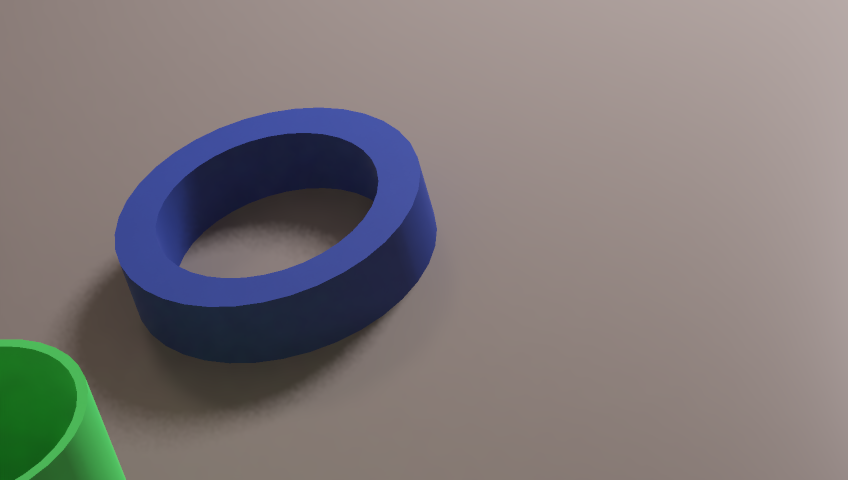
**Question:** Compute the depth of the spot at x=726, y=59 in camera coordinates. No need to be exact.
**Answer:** 1037 mm.

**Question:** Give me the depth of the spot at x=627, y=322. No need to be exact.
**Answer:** 940 mm.

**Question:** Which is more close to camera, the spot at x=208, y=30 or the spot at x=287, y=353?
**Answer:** The spot at x=287, y=353.

